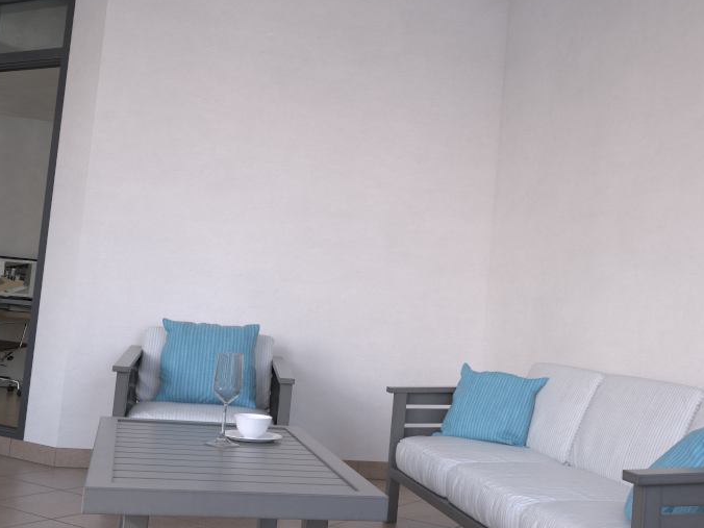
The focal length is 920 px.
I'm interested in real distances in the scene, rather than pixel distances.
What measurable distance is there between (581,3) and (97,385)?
316 cm

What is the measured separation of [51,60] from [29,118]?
4.59 meters

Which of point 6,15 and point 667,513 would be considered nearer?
point 667,513

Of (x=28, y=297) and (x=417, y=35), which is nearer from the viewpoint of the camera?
(x=417, y=35)

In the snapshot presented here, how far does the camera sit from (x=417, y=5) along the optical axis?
536 centimetres

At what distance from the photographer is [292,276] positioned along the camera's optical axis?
5137 mm

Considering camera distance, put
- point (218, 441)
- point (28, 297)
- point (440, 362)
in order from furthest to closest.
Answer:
point (28, 297) → point (440, 362) → point (218, 441)

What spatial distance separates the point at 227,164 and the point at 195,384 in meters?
1.28

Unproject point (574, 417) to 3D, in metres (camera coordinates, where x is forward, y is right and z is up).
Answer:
(3.67, 0.89, -0.61)

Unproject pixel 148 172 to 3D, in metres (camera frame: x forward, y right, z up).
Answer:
(4.98, -1.09, 0.49)

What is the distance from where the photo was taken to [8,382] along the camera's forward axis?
8597 mm

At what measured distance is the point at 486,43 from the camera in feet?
17.9

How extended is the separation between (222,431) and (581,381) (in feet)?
5.17

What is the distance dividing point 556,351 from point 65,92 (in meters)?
2.95

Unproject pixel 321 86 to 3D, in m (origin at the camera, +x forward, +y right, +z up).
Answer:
(5.21, -0.17, 1.00)

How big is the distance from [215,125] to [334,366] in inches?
58.4

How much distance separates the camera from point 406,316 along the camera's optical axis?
5.28 metres

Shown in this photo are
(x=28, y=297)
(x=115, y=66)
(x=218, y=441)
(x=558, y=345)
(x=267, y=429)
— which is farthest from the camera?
(x=28, y=297)

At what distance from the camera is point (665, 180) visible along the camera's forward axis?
143 inches

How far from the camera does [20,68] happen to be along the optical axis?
5.38 m

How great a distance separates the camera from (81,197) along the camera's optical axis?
16.1 ft

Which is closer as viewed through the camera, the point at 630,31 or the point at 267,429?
the point at 267,429

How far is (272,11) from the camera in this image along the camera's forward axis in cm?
516
